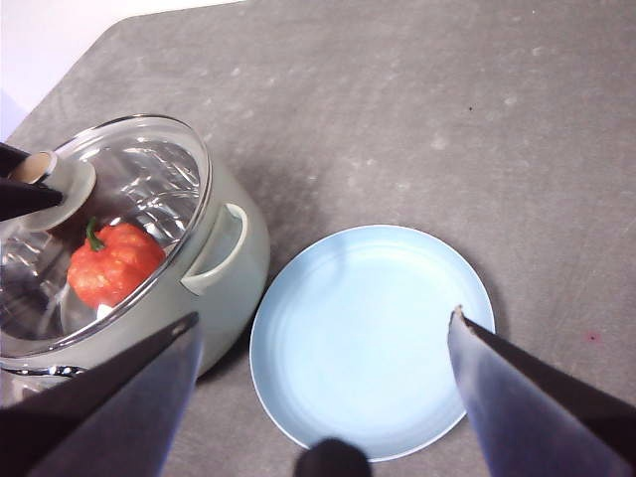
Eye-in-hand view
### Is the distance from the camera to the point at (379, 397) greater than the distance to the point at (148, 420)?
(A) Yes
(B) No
A

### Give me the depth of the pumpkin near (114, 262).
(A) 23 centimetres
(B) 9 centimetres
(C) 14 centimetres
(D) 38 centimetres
D

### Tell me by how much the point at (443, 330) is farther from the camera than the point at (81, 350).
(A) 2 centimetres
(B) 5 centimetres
B

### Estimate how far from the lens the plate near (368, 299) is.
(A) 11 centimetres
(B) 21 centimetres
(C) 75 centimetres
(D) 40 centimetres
D

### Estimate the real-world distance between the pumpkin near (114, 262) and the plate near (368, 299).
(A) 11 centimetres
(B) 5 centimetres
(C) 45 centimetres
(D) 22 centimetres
D

